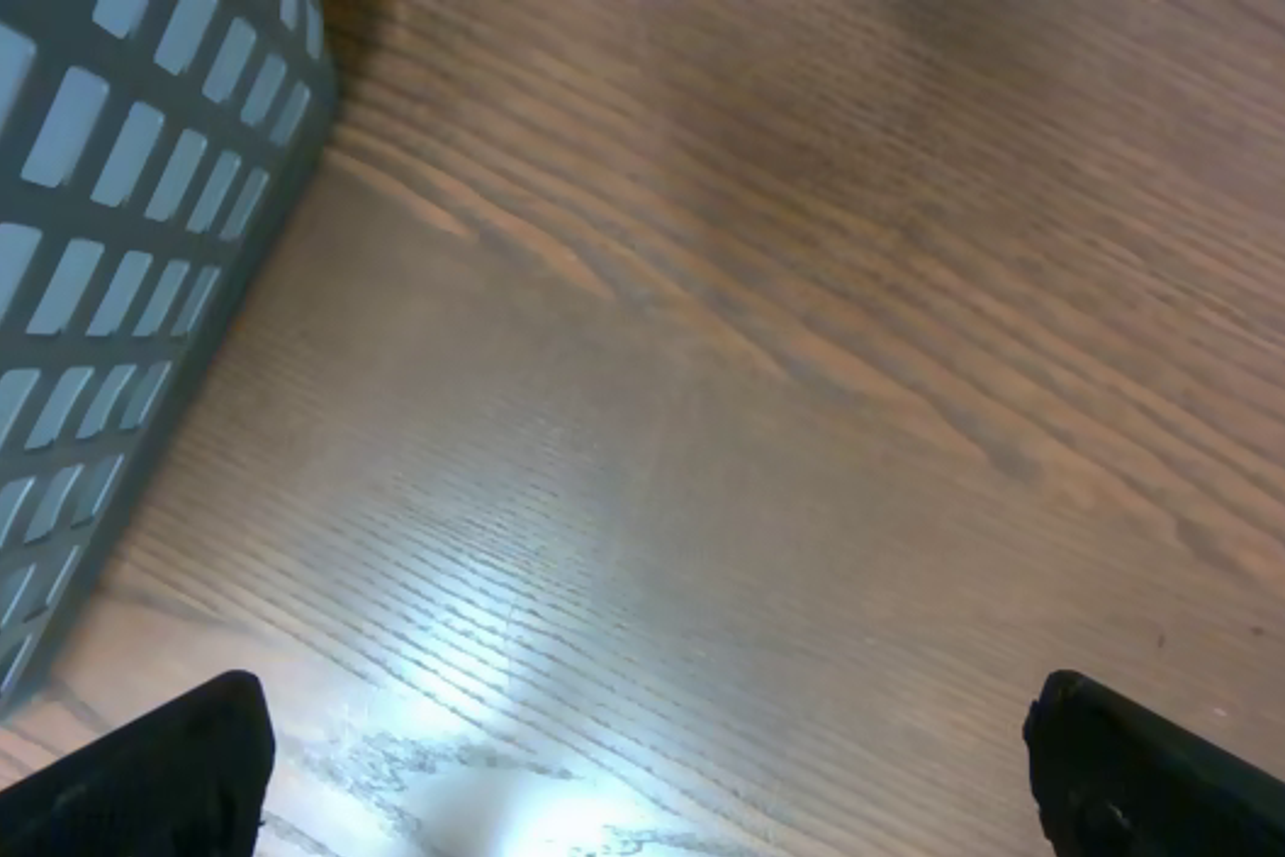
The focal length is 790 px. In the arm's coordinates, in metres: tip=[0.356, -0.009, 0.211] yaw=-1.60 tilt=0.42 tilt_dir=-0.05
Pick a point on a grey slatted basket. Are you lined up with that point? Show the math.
Grey slatted basket: pixel (91, 132)
Where the gripper would land: (632, 506)
Gap right in the picture ≈ -0.123 m
Gap up in the picture ≈ 0.099 m
Picture right, in the arm's axes = (cos(yaw), sin(yaw)) = (cos(-1.60), sin(-1.60)) = (-0.029, -1.000)
Picture up, in the arm's axes = (-sin(yaw), cos(yaw)) = (1.000, -0.029)
Move = gap right × picture right + gap up × picture up = -0.123 × (-0.029, -1.000) + 0.099 × (1.000, -0.029) = (0.103, 0.120) m
Target = tip + move = (0.356, -0.009) + (0.103, 0.120) = (0.459, 0.111) m
Length of the move = √(0.103² + 0.120²) = 0.158 m
Lined up (within 0.02 m)? 0.158 ≥ 0.02, so no
